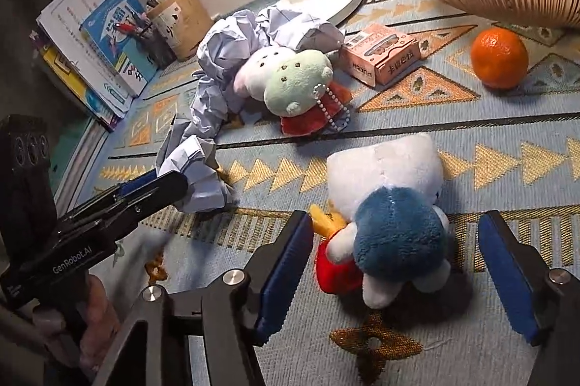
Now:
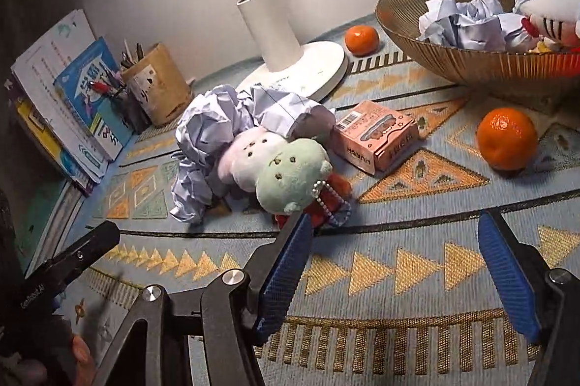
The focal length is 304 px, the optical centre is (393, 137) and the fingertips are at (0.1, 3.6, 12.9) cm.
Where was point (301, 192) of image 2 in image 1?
[303, 94]
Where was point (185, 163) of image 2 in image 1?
[204, 79]
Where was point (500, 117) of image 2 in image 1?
[490, 34]
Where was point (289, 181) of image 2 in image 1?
[292, 83]
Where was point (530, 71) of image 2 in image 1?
out of view
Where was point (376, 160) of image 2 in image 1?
[377, 73]
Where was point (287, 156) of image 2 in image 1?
[293, 63]
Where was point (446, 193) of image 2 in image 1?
[438, 105]
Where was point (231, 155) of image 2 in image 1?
[246, 69]
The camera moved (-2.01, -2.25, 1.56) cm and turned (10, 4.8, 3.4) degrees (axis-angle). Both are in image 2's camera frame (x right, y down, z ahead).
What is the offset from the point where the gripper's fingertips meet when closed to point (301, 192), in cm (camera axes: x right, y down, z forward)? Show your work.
Match in image 1: (303, 94)
Lens distortion: too large to triangulate
Estimated depth ~ 16.0 cm
Right of the camera ~ -5.0 cm
Down from the camera ~ 3.0 cm
From the fingertips = (right, down, depth) - fingertips = (-5.0, 3.0, 16.0) - (0.1, 3.6, 12.9) = (-5.1, -0.6, 3.1) cm
Is that point where the fingertips would close? no
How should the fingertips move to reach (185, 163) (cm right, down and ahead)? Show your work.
Match in image 1: (204, 79)
Lens distortion: too large to triangulate
Estimated depth ~ 20.5 cm
Right of the camera ~ -16.9 cm
Down from the camera ~ 2.1 cm
From the fingertips = (right, down, depth) - fingertips = (-16.9, 2.1, 20.5) - (0.1, 3.6, 12.9) = (-17.0, -1.5, 7.6) cm
Is that point where the fingertips would close? no
